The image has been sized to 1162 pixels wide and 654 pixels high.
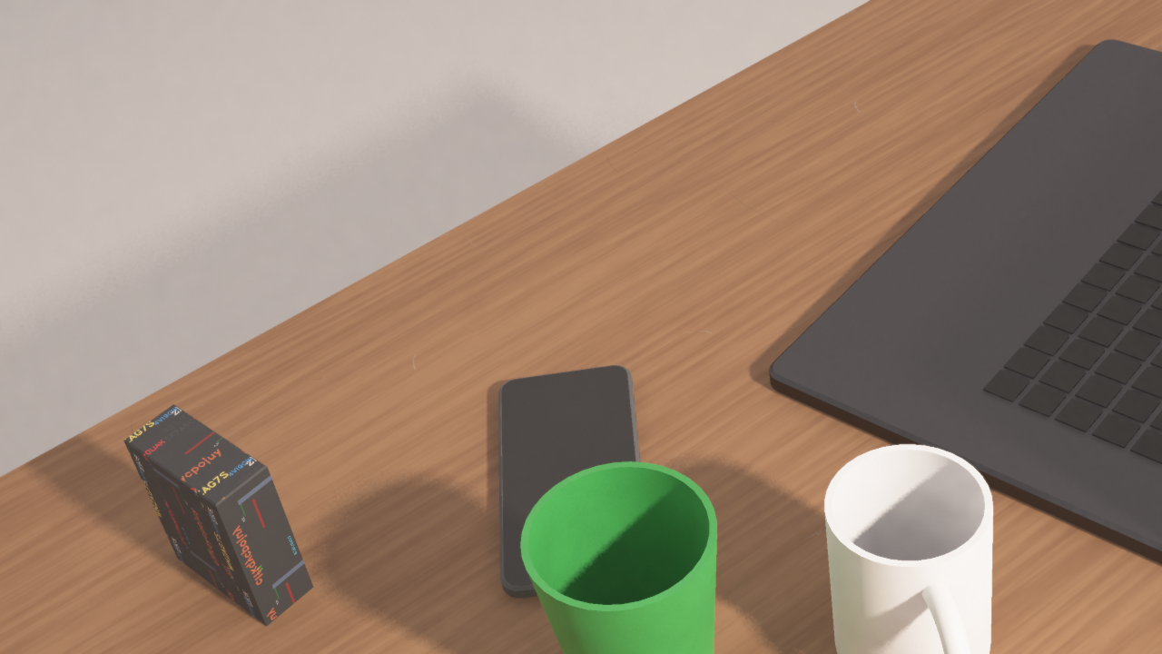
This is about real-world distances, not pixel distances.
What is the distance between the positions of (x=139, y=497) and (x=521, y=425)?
0.200 m

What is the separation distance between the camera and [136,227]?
2.172 m

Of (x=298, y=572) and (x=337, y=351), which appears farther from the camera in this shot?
(x=337, y=351)

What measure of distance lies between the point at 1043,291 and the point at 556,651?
0.317 metres

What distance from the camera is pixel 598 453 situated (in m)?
0.823

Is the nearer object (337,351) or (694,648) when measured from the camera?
(694,648)

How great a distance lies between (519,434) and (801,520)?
15.0cm

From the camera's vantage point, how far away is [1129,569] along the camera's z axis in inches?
28.87

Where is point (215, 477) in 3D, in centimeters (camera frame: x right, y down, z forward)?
(-16.1, 6.6, 74.1)

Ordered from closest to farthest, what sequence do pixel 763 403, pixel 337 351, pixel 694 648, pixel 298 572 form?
pixel 694 648
pixel 298 572
pixel 763 403
pixel 337 351

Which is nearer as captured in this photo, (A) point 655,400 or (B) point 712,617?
(B) point 712,617

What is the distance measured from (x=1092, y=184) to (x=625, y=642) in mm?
429

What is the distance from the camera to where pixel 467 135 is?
221.9 centimetres

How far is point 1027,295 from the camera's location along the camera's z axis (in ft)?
2.816

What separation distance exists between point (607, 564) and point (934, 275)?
27.5 centimetres

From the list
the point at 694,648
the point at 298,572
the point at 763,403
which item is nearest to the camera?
the point at 694,648

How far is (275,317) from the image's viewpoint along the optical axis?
198.8cm

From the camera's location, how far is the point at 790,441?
2.696 ft

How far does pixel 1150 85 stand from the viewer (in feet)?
3.211

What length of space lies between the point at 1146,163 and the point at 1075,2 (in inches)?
7.68

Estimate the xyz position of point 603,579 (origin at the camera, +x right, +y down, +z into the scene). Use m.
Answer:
(0.009, 0.107, 0.712)

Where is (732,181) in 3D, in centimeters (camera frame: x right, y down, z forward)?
(8.9, -8.6, 98.9)

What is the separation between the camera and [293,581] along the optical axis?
78.3cm
